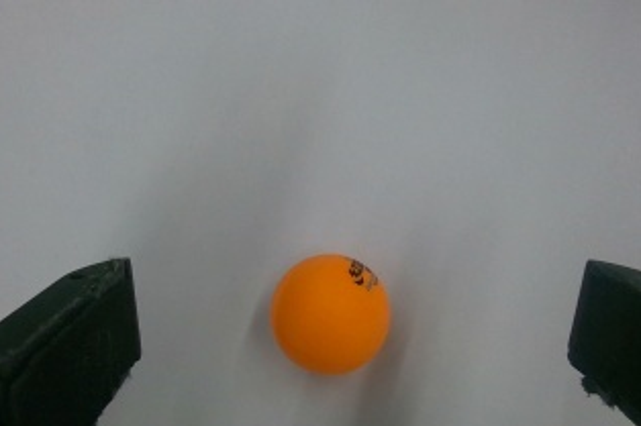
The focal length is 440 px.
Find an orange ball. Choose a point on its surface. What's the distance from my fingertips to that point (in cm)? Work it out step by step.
Where the fingertips would meet: at (352, 274), depth: about 11.4 cm
Orange ball: at (331, 300), depth: about 14.0 cm
Ahead = object depth - fingertip depth = 14.0 - 11.4 = 2.6 cm
Right of the fingertips: about -0.4 cm
Down from the fingertips: about 1.0 cm
Straight-line distance = sqrt(ahead^2 + right^2 + down^2) = sqrt(2.6^2 + (-0.4)^2 + 1.0^2) = 2.8 cm
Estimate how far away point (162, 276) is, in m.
0.193
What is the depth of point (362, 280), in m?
0.142
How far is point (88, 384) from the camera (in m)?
0.071
